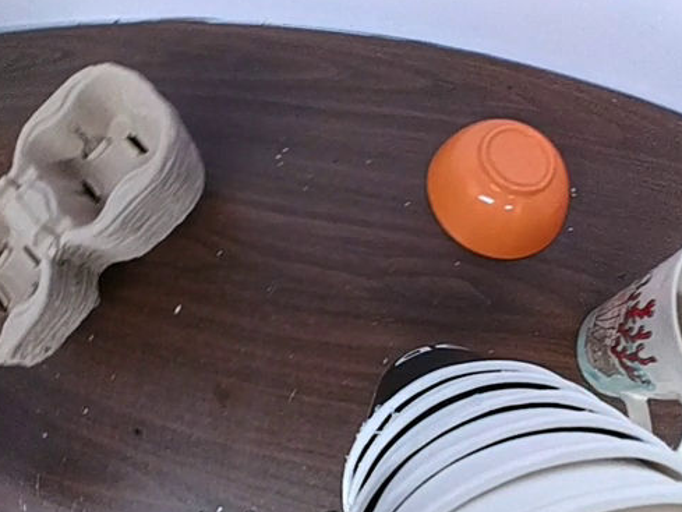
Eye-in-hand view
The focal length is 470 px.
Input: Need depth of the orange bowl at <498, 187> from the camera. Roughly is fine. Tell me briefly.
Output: The orange bowl at <498, 187> is at a depth of 0.31 metres.
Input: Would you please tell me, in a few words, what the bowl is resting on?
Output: A dark brown wood-grain table
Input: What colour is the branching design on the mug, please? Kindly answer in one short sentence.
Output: The branching design is red.
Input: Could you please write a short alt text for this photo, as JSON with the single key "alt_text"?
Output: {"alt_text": "An upturned orange bowl, a moulded pulp carrier and a decorated mug on a dark brown wood-grain table"}
